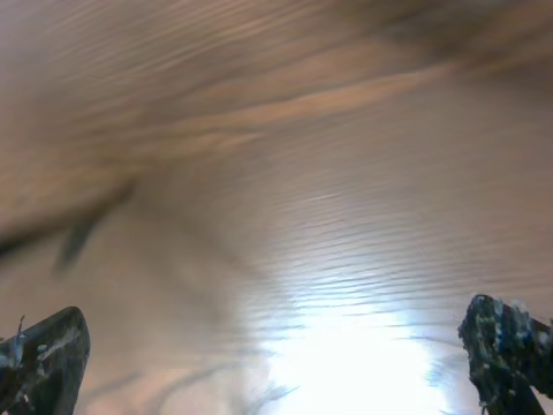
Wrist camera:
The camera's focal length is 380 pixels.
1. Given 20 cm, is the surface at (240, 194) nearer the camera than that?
no
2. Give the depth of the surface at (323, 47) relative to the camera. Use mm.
272 mm, roughly.
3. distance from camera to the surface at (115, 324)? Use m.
Somewhere near 0.347 m.
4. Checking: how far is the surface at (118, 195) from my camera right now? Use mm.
About 336 mm from the camera.
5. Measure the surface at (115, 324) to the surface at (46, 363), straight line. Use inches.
I'd say 11.8 in.
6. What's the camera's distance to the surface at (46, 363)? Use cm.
It's roughly 7.7 cm from the lens.
